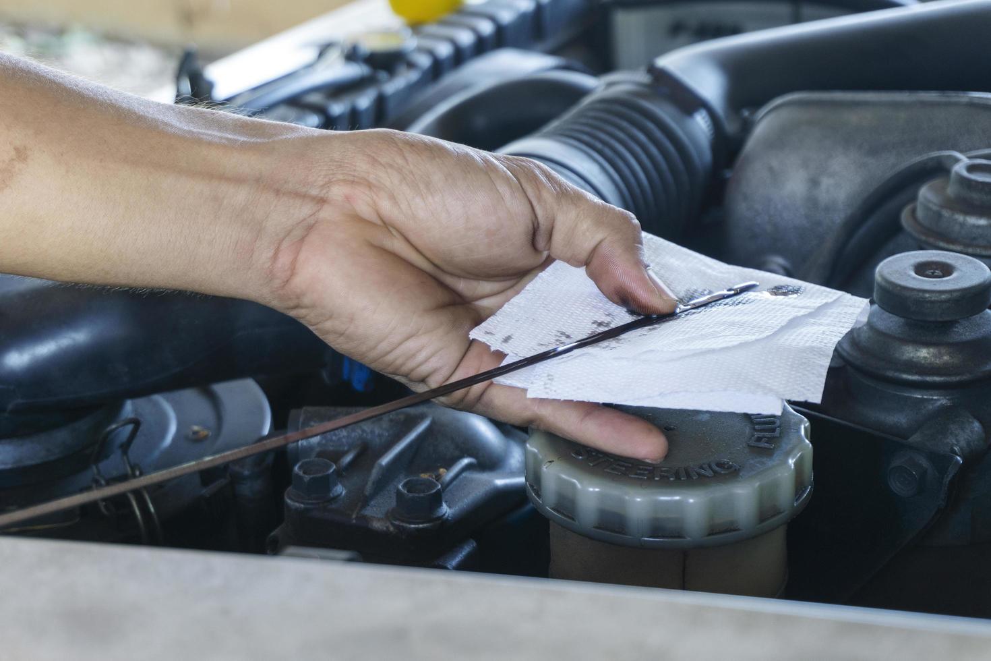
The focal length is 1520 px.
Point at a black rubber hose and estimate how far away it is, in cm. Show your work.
Location: (630, 151)
Opposite edges: (547, 125), (708, 181)
Size in pixels = sqrt((708 - 547)**2 + (181 - 125)**2) = 170 px
Physical size ~ 7.0 cm
Distance from the camera = focal length * physical size / size in pixels = 1520 * 7.0 / 170 = 62.6 cm
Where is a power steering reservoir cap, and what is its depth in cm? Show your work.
Location: (679, 487)
Opposite edges: (528, 494), (809, 468)
Size in pixels = sqrt((809 - 528)**2 + (494 - 468)**2) = 282 px
Physical size ~ 7.3 cm
Distance from the camera = focal length * physical size / size in pixels = 1520 * 7.3 / 282 = 39.3 cm
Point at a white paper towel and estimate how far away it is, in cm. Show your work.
Location: (680, 348)
Opposite edges: (472, 336), (841, 336)
Size in pixels = 841 - 472 = 369 px
Physical size ~ 10.4 cm
Distance from the camera = focal length * physical size / size in pixels = 1520 * 10.4 / 369 = 42.8 cm
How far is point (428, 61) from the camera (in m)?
0.795
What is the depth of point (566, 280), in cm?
48.5
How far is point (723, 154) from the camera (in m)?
0.663
